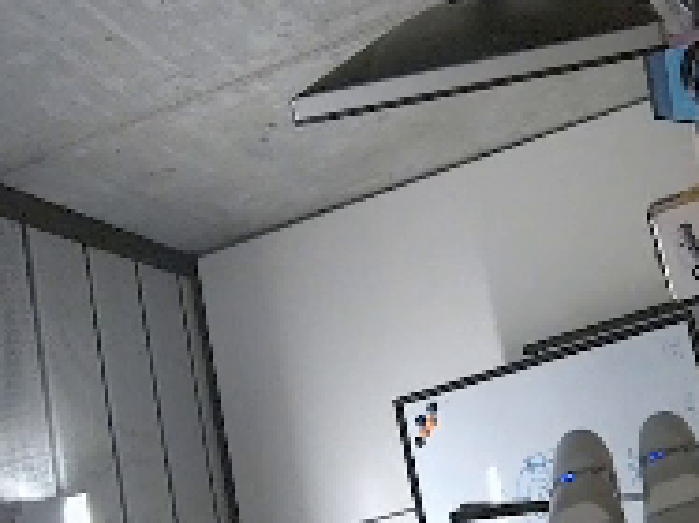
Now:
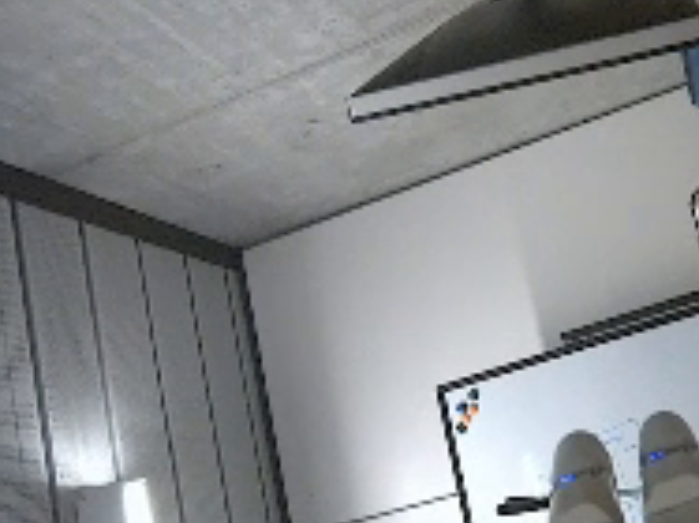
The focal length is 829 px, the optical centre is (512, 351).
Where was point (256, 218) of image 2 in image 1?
[210, 224]
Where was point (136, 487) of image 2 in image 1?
[78, 502]
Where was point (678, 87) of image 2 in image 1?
[640, 101]
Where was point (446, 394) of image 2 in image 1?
[406, 406]
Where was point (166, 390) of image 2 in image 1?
[112, 401]
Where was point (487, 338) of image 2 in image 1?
[447, 350]
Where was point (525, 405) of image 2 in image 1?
[485, 419]
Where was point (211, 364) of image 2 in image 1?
[161, 374]
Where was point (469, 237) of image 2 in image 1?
[430, 247]
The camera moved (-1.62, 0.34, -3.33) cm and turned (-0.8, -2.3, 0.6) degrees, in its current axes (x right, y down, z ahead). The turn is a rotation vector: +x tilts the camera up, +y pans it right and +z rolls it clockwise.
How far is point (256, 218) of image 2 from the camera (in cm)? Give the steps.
Same point in image 1: (210, 224)
Lens distortion: small, but non-square pixels can throw off triangulation
Depth by eye ≈ 251.9 cm
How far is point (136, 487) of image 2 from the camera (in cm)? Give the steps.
Same point in image 1: (78, 502)
Lens distortion: small, but non-square pixels can throw off triangulation
Depth by eye ≈ 184.6 cm
